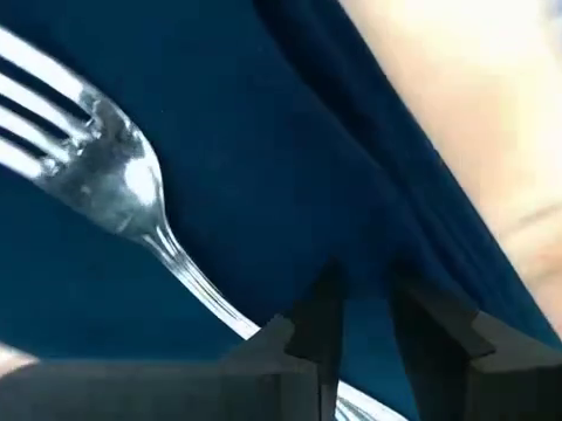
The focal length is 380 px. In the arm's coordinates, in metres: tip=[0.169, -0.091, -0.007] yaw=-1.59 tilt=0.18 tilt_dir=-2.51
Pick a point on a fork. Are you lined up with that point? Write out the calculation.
Fork: pixel (109, 176)
Going straight down, the gripper lands at: (366, 273)
Gap right in the image ≈ -0.066 m
Gap up in the image ≈ 0.033 m
Image right, in the arm's axes = (cos(yaw), sin(yaw)) = (cos(-1.59), sin(-1.59)) = (-0.019, -1.000)
Image up, in the arm's axes = (-sin(yaw), cos(yaw)) = (1.000, -0.019)
Move = gap right · image right + gap up · image up = -0.066 · (-0.019, -1.000) + 0.033 · (1.000, -0.019) = (0.034, 0.065) m
New position = tip + move = (0.169, -0.091) + (0.034, 0.065) = (0.203, -0.026) m
Length of the move = √(0.034² + 0.065²) = 0.073 m
Lined up (within 0.02 m)? 0.073 ≥ 0.02, so no
